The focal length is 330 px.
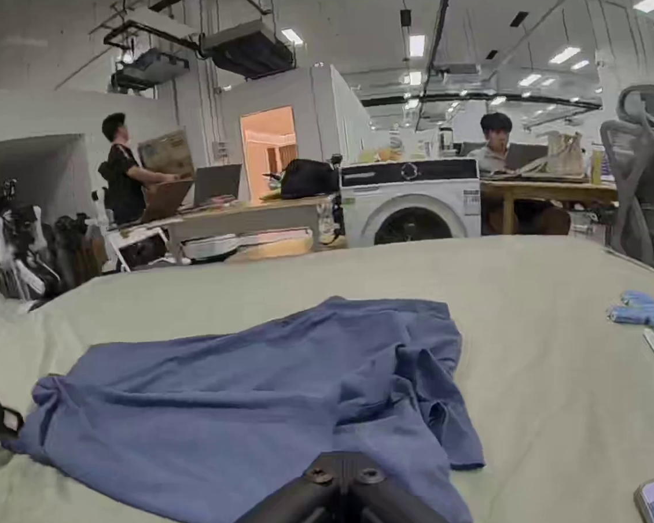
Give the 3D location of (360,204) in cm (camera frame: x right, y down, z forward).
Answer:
(13.9, -24.4, 138.9)

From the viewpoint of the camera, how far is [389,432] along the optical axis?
0.788 ft

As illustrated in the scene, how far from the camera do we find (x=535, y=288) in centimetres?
54.1

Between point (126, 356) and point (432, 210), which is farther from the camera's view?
point (432, 210)

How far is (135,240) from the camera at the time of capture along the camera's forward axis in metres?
2.206

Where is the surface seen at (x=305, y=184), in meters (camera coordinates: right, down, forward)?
(-0.088, -0.323, 1.352)

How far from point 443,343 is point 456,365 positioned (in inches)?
1.34

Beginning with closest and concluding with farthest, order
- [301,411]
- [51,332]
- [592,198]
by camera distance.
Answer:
[301,411], [51,332], [592,198]

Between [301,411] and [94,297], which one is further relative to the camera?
[94,297]

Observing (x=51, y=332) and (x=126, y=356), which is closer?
(x=126, y=356)

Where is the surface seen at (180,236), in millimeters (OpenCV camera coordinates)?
(-706, -137, 1504)

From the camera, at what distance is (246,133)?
6443 mm

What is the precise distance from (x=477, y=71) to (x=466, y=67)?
0.322m

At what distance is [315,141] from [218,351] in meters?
6.235

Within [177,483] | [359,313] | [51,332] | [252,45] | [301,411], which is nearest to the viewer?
[177,483]

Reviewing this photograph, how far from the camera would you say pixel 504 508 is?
0.537 ft

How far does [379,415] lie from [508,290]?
0.413m

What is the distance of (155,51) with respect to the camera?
14.244 ft

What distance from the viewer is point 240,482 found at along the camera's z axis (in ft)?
0.729

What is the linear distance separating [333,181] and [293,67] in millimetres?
5790

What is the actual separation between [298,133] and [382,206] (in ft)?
17.612

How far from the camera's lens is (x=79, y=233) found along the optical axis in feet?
12.448

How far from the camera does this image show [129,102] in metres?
4.844
